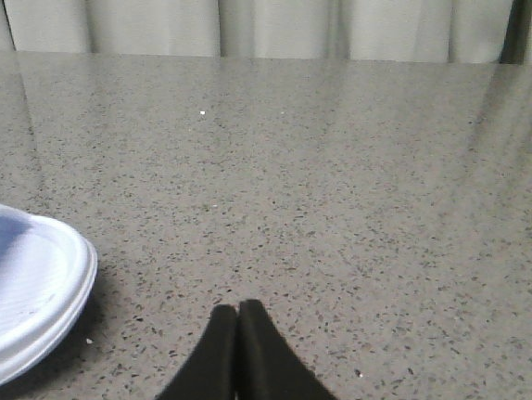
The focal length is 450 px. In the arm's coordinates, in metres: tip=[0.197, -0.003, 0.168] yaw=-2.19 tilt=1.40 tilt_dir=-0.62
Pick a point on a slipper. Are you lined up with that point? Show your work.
Slipper: at (3, 296)
Spot straight below the gripper: below the picture
Offset right in the picture ≈ -0.094 m
Offset up in the picture ≈ 0.058 m
Picture right, in the arm's axes = (cos(yaw), sin(yaw)) = (cos(-2.19), sin(-2.19)) = (-0.580, -0.814)
Picture up, in the arm's axes = (-sin(yaw), cos(yaw)) = (0.814, -0.580)
Move = offset right * picture right + offset up * picture up = -0.094 * (-0.580, -0.814) + 0.058 * (0.814, -0.580) = (0.102, 0.043) m
Target = tip + move = (0.197, -0.003) + (0.102, 0.043) = (0.299, 0.040) m
Distance to move = sqrt(0.102^2 + 0.043^2) = 0.111 m
Lined up (within 0.02 m)? 0.111 >= 0.02, so no
